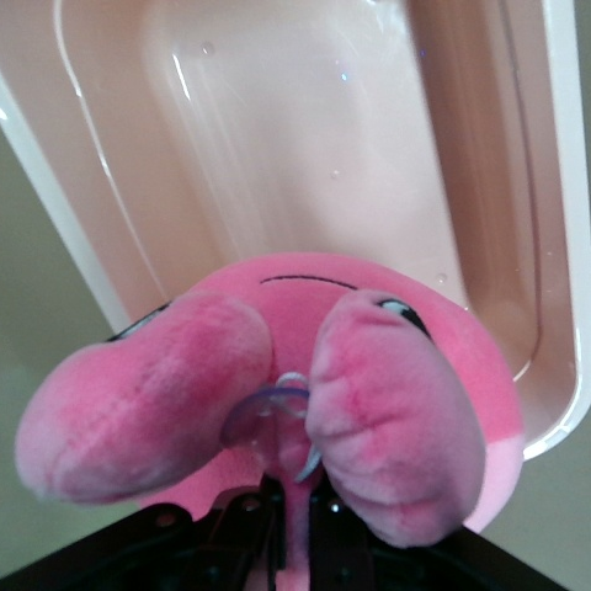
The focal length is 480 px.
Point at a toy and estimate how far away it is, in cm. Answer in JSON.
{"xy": [413, 430], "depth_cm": 9.6}
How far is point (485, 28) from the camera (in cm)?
24.2
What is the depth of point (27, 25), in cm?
22.7
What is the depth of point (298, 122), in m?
0.33
